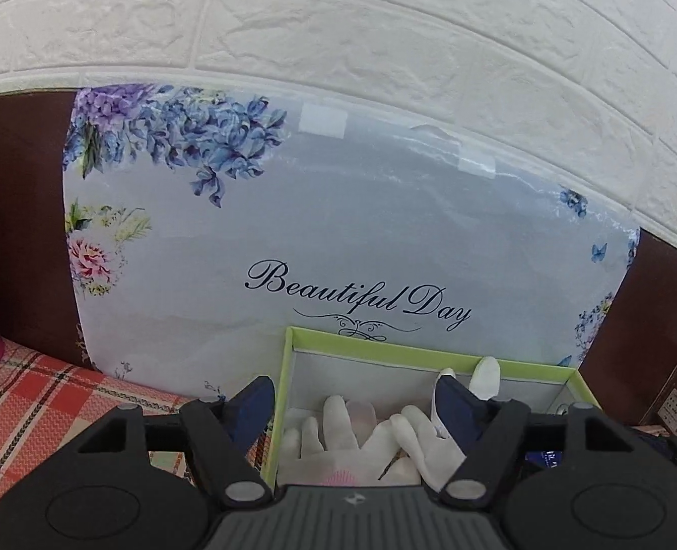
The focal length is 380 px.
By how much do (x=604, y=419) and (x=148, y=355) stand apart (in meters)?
0.330

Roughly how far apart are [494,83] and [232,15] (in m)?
0.194

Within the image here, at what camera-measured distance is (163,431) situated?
0.086 m

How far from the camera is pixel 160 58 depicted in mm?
218

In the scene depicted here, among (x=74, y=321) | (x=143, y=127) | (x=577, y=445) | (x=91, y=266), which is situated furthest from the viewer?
(x=74, y=321)

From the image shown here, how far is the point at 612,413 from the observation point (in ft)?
1.189

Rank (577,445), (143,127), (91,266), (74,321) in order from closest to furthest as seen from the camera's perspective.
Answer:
(577,445) < (143,127) < (91,266) < (74,321)

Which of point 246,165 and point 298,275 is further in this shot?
point 298,275

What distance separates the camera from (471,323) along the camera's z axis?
0.290 meters

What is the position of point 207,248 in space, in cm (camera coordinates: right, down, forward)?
(-9.3, -2.0, 25.5)

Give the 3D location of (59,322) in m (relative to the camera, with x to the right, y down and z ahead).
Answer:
(-0.266, 0.041, 0.282)

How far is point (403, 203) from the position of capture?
0.248 metres

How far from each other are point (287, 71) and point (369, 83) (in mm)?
57

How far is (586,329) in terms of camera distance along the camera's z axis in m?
0.301

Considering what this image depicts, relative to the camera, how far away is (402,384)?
30.5 centimetres

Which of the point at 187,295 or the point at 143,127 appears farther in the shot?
the point at 187,295

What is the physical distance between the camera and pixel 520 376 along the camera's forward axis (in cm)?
30.6

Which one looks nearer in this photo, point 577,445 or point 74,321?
point 577,445

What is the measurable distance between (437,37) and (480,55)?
1.35 inches

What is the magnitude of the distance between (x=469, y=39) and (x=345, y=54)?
0.091 metres

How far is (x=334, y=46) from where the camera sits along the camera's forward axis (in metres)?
0.223

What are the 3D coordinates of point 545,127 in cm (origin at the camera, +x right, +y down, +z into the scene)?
(16.2, -11.8, 24.6)

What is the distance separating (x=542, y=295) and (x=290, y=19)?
29.0 cm
